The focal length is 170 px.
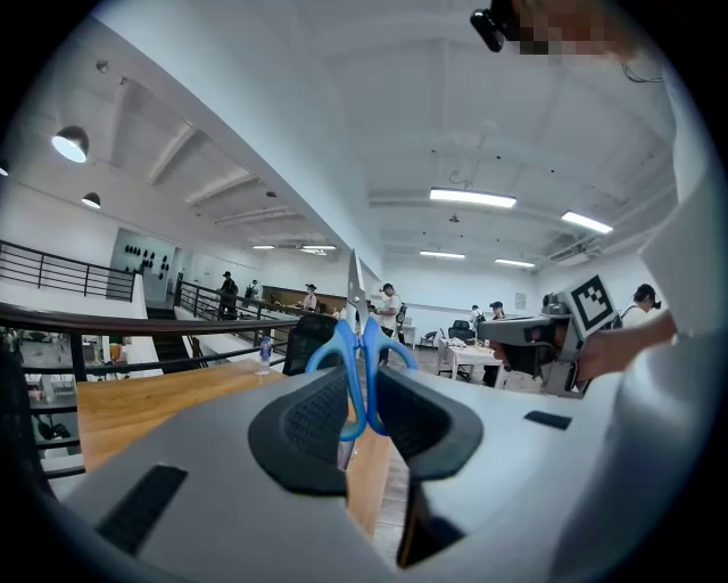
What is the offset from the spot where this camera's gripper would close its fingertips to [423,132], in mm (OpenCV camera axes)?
(853, -2205, 1734)

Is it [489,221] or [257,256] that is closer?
[489,221]

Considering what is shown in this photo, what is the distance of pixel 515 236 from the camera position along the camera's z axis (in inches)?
148.15

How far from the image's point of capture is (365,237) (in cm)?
365.5

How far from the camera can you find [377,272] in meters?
5.153

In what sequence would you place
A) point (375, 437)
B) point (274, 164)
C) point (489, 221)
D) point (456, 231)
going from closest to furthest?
point (375, 437) < point (274, 164) < point (489, 221) < point (456, 231)

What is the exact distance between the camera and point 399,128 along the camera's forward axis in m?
1.853

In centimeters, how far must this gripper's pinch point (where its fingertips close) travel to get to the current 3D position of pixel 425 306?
598.2

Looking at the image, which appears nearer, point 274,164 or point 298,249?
point 274,164

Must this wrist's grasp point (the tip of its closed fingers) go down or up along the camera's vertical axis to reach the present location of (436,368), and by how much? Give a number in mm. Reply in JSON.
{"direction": "down", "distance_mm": 1901}

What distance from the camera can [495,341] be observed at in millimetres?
206

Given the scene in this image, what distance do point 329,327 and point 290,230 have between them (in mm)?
5062

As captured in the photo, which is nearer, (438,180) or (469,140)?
(469,140)

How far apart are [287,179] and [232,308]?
10.980 feet

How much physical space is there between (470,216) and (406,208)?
1559 millimetres

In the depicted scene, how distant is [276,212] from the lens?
3.976 m

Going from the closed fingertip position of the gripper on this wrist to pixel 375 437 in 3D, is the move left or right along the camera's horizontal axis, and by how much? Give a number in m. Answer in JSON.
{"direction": "right", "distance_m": 0.045}

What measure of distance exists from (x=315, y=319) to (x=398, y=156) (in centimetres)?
280.9

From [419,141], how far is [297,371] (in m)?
3.173

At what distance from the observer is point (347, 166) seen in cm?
228.7

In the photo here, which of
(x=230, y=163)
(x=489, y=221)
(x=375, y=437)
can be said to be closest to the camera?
(x=375, y=437)

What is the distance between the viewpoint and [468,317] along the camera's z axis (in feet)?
17.672

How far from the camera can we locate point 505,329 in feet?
0.641

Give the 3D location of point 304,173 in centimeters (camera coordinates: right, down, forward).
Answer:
(-55.7, -108.6, 143.4)

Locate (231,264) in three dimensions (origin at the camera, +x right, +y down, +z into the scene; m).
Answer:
(-4.459, -0.736, 5.012)

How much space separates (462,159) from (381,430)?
3.343 meters

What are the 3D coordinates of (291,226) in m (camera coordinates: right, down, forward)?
(-2.152, -1.846, 4.876)
